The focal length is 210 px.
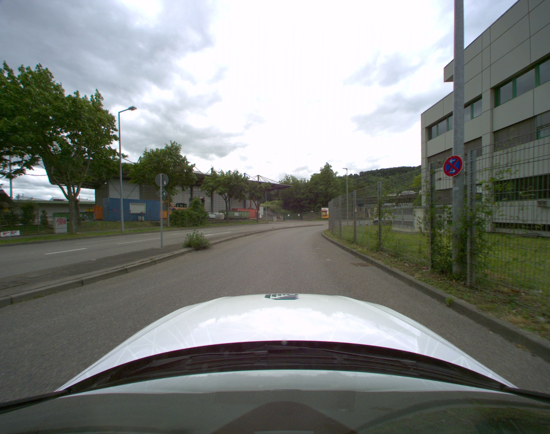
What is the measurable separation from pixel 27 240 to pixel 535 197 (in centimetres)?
3436

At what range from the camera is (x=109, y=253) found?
8.80 meters

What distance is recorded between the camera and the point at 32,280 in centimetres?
457

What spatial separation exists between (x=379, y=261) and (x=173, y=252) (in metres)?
7.25

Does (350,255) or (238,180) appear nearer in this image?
(350,255)

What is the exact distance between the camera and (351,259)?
280 inches

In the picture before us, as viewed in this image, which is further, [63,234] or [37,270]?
[63,234]

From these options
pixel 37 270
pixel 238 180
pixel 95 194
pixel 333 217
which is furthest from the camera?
pixel 95 194

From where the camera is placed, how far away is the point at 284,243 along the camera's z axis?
11.4 meters

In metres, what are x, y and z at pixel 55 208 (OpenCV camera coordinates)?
(-72.30, -2.43, 66.50)

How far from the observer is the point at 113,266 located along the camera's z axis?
5.86m

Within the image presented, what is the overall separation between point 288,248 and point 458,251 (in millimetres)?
6077

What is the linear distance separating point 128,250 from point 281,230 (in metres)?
13.4

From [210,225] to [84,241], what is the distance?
16.3 m

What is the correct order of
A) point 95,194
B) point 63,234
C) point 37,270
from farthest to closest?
point 95,194 > point 63,234 > point 37,270

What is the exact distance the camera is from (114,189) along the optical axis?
36682 mm

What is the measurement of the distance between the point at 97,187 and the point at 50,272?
53.0 meters

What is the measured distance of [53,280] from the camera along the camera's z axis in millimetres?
4470

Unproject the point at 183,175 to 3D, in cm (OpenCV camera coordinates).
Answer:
(-1230, -505, 2643)

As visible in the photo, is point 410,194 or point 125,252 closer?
point 410,194

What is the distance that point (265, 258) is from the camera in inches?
291

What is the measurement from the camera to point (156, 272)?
5744 mm

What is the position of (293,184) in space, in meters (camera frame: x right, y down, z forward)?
(4.83, -9.93, 67.09)
